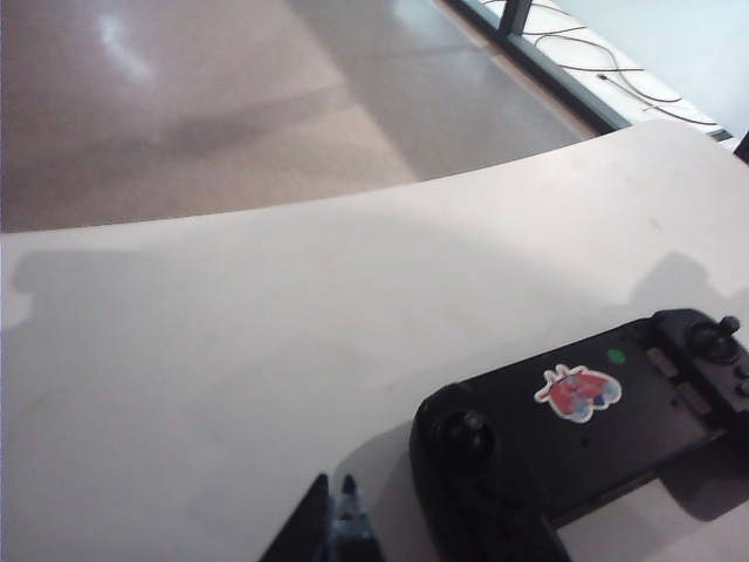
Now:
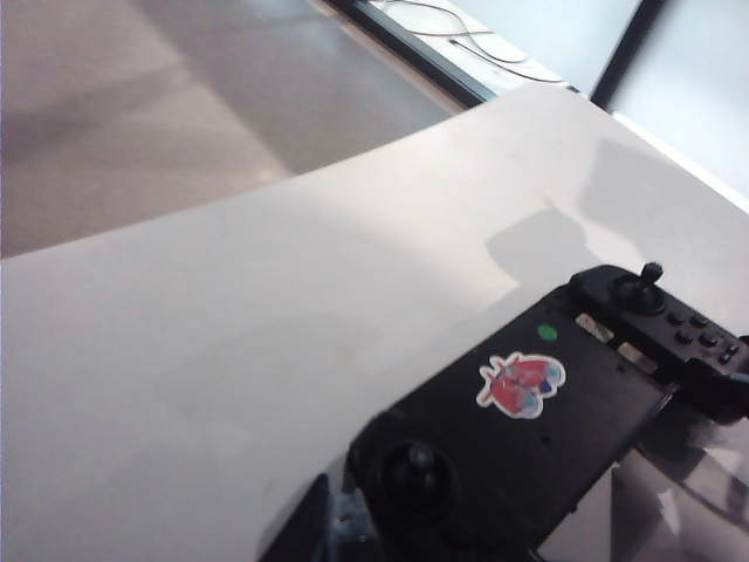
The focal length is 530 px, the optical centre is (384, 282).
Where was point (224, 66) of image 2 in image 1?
[379, 88]
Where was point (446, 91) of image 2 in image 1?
[588, 125]
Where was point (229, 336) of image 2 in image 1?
[376, 287]
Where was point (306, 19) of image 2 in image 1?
[459, 49]
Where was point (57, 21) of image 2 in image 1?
[246, 41]
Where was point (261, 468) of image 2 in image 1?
[389, 377]
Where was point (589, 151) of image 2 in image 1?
[706, 184]
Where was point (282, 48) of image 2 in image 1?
[433, 75]
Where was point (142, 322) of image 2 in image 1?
[318, 267]
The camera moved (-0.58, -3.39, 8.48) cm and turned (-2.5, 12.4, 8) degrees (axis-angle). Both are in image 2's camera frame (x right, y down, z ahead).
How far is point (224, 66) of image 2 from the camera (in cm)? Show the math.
In image 1: (379, 88)
Lens distortion: small
Without the rotation = (379, 88) rotated by (2.5, -12.4, -8) degrees = (231, 66)
Parallax in x = 231 - 224 = 7 px, too small to triangulate
Depth by eye ≈ 168.0 cm
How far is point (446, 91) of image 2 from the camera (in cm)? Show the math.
In image 1: (588, 125)
Lens distortion: small
Without the rotation = (588, 125) rotated by (2.5, -12.4, -8) degrees = (443, 90)
Parallax in x = 443 - 446 = -3 px, too small to triangulate
Depth by eye ≈ 183.5 cm
